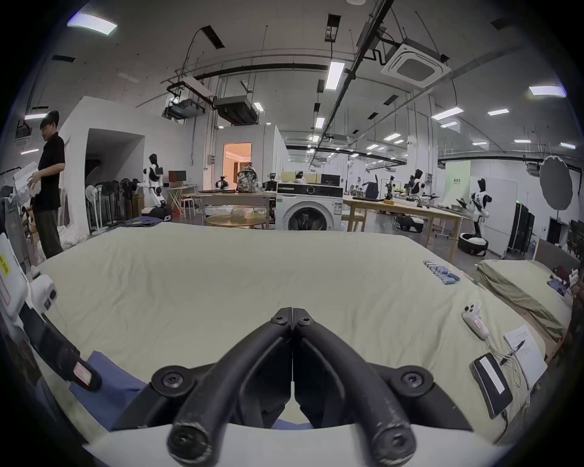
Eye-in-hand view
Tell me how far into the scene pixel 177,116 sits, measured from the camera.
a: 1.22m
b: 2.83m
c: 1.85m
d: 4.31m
d: 4.31m
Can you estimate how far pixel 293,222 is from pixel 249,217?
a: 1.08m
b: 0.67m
b: 0.67m
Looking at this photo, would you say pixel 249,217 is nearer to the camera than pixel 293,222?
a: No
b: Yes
a: No
